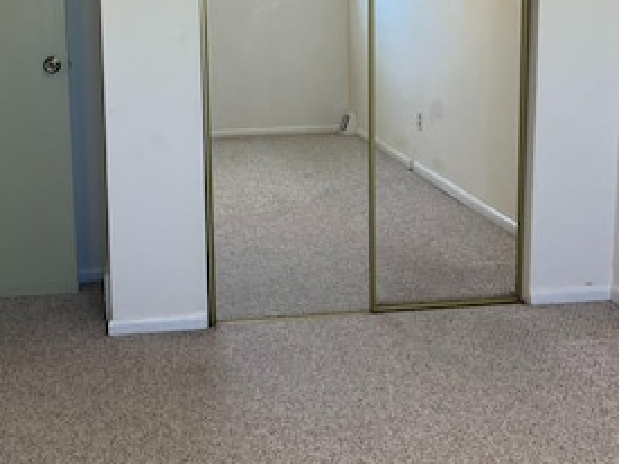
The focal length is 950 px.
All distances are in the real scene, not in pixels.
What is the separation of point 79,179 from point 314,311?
48.3 inches

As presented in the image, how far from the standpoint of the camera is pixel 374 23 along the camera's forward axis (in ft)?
12.2

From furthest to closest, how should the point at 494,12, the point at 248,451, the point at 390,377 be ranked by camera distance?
the point at 494,12 → the point at 390,377 → the point at 248,451

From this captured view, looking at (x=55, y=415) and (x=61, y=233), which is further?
(x=61, y=233)

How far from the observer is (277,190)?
12.8 ft

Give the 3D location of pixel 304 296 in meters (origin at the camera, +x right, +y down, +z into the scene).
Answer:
(-0.02, 0.25, 3.88)

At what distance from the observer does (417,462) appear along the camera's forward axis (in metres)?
2.69

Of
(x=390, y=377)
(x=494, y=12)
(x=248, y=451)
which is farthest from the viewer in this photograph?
(x=494, y=12)

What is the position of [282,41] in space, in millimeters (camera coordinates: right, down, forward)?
(-109, -765, 3771)

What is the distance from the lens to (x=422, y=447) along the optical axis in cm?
277

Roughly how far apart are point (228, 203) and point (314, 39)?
752mm

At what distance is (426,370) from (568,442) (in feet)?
1.99

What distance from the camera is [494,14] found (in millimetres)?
3833

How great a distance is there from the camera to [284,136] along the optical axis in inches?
152

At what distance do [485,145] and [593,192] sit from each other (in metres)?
0.46

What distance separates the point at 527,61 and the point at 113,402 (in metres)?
2.02

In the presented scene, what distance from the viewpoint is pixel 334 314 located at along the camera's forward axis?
3819 mm

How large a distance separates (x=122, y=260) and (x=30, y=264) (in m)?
0.65

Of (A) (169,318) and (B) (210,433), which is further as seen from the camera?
(A) (169,318)

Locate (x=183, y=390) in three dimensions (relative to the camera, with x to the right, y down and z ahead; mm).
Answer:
(-412, 510, 3143)

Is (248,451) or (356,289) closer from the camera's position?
(248,451)

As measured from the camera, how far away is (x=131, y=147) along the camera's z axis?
3501 mm

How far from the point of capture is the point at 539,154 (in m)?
3.78
